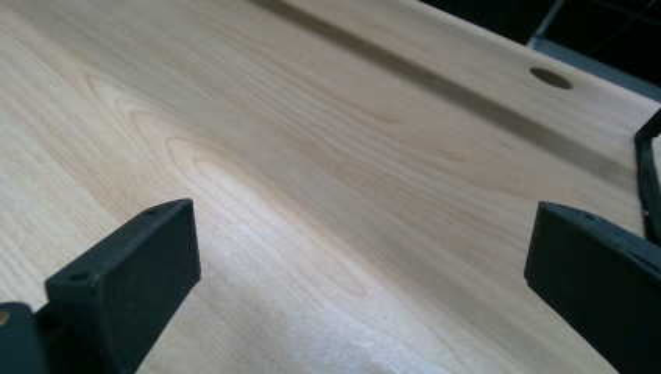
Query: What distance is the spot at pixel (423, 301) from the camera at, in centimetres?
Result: ~13.9 cm.
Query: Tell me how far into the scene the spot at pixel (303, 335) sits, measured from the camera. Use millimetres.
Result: ~119 mm.
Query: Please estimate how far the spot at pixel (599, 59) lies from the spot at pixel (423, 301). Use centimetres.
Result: ~194.9 cm.
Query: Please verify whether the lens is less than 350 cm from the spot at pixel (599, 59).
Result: Yes.
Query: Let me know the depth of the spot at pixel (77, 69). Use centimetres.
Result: ~20.2 cm.
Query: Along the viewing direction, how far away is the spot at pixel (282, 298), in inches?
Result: ~5.0 in.
